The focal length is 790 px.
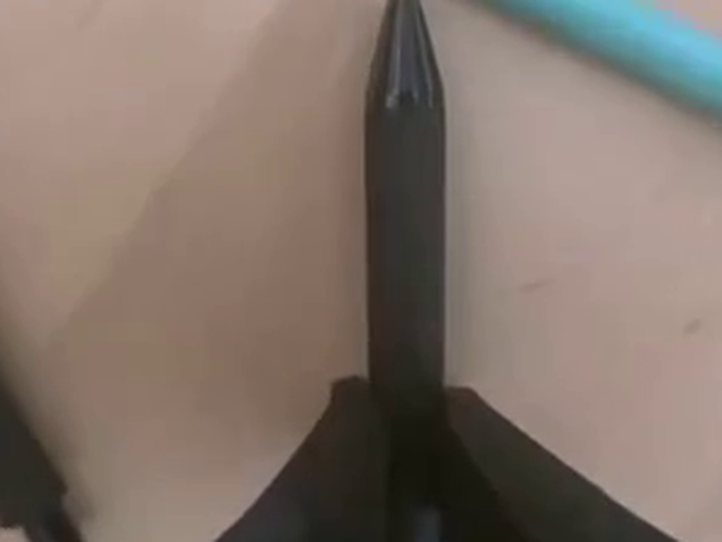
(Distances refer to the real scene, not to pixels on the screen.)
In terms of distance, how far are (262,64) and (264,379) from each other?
0.125 ft

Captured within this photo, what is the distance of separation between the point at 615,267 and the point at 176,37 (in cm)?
6.2

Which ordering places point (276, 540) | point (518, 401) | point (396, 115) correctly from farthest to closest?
point (518, 401)
point (396, 115)
point (276, 540)

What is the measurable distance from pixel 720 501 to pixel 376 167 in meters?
0.074

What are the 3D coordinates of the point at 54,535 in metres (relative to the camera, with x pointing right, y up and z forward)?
(-0.039, -0.033, 0.096)

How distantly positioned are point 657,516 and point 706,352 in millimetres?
25

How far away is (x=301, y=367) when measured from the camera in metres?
0.099

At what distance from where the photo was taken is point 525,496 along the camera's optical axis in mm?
72

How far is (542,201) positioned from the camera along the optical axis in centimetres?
10.0

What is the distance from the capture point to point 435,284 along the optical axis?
0.299 feet

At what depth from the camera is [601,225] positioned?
103mm

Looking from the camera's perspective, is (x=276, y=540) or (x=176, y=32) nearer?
(x=276, y=540)

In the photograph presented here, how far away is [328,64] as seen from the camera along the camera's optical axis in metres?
0.092

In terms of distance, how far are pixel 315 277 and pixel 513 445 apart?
0.031 metres

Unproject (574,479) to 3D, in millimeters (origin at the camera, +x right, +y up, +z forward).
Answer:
(21, -20, 76)

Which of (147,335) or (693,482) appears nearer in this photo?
(147,335)

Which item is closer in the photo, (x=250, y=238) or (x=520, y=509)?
(x=520, y=509)

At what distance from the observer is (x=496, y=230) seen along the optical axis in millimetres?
100

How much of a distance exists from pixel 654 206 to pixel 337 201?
41mm

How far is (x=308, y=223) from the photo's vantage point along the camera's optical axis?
0.312ft

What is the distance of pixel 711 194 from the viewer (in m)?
0.105

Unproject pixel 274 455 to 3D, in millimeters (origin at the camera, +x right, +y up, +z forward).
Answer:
(-11, -24, 101)

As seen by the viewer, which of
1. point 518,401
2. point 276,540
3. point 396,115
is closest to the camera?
point 276,540
